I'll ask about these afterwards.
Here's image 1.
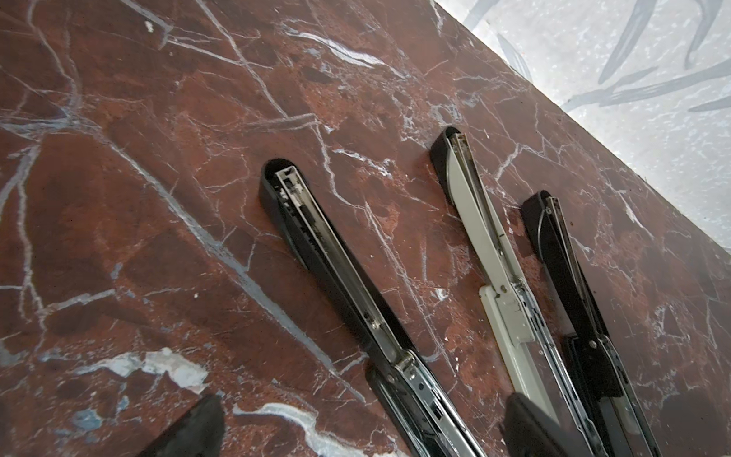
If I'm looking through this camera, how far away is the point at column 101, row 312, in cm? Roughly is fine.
The camera is 15cm from the point at column 101, row 312.
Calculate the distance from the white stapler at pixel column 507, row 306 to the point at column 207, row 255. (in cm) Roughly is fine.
Around 23cm, point to point.
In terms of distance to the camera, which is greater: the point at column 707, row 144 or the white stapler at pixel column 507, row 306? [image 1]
The point at column 707, row 144, I'd say.
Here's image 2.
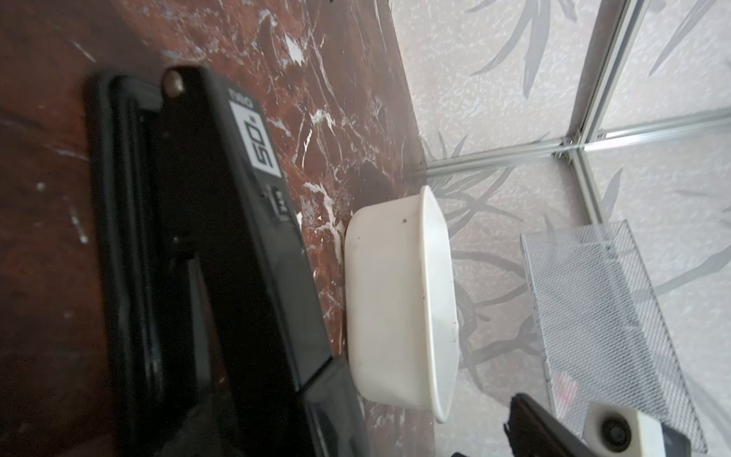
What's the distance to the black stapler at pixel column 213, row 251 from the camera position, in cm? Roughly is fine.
It's roughly 8cm from the lens.
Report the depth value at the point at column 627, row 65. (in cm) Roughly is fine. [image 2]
Somewhere near 62cm.
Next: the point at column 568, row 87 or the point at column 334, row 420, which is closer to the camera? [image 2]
The nearer one is the point at column 334, row 420.
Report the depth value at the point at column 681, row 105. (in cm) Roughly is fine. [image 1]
46cm or so.
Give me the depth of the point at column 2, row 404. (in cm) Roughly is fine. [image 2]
The camera is 6cm from the point at column 2, row 404.
